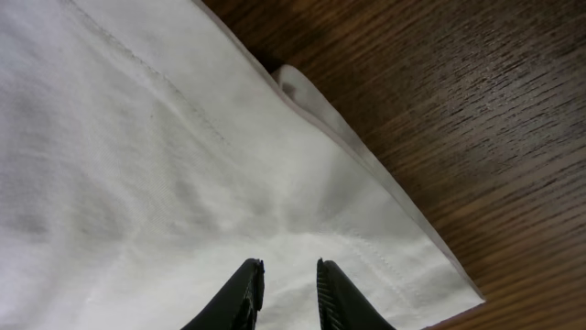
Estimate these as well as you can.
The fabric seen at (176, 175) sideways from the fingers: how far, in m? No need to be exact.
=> It's 0.04 metres to the left.
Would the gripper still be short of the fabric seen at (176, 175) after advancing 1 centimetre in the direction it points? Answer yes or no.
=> yes
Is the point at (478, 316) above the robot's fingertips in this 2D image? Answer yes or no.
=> No.
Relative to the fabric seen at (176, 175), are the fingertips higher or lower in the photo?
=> The fingertips are lower in the photo.
